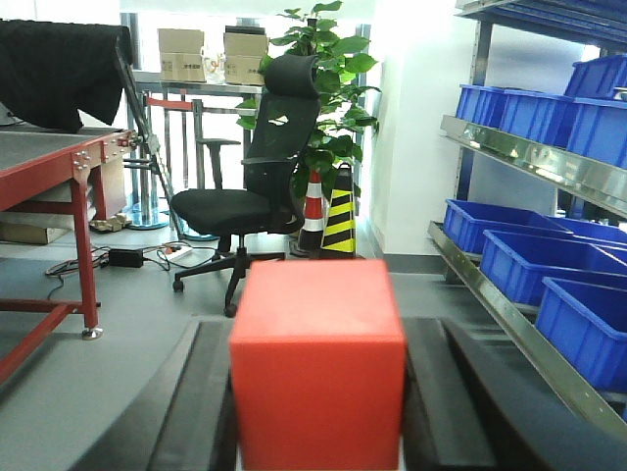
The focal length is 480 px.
Is the leafy plant positioned nearer to the camera than the blue bin at (582, 318), or farther away from it? Answer with closer or farther.
Farther
Would you say the blue bin at (582, 318) is farther from the viewer than the red block at (318, 342), or closer to the viewer?
Farther
Is the cardboard box at (179, 44) less wide than 0.13 m?
Nope
Pretend the robot grabs the cardboard box at (179, 44) and brings it to the blue bin at (582, 318). Does the gripper carry it left or right in the frame?
Right
I'm trying to figure out the layout here. Is the leafy plant on the left or the right of the blue bin at (582, 318) in the photo?
Left
Which side of the image would the cardboard box at (179, 44) move toward on its way to the red block at (318, 342), the left or the right?
Right
